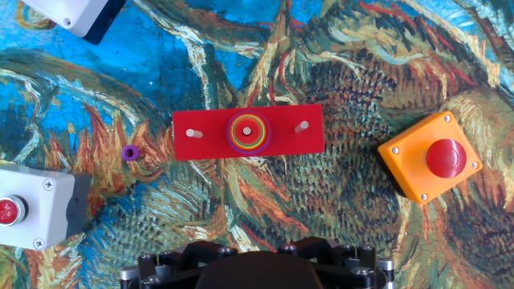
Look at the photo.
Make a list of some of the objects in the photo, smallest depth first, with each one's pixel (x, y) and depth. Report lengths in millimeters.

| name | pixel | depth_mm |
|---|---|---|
| orange emergency stop box | [430, 158] | 358 |
| colorful ring | [259, 138] | 392 |
| red peg board | [296, 129] | 416 |
| small purple ring | [129, 152] | 435 |

